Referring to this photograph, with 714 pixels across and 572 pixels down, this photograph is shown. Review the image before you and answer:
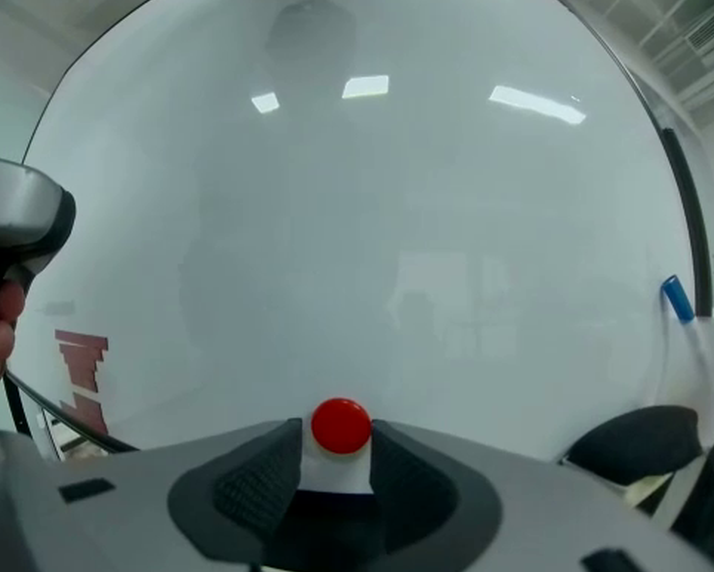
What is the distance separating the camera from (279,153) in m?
0.136

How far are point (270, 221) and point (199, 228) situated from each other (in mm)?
53

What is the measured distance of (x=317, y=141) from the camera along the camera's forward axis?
0.451 feet

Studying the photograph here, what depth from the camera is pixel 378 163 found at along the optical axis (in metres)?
0.136

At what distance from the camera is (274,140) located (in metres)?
0.138

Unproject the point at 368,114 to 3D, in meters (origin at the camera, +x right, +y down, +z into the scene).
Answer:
(0.010, -0.121, 0.140)

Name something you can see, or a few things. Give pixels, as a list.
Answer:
- red marking (83,362)
- magnet (342,427)

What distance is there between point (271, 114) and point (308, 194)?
0.289 ft

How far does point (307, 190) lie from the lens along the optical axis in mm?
134

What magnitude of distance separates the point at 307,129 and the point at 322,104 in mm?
26

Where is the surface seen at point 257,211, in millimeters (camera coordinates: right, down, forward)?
(-62, -49, 132)

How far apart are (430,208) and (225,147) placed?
0.494 ft

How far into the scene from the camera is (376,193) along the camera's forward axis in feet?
0.439

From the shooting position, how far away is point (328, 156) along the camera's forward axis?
5.35 inches

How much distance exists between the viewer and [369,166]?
0.135 meters
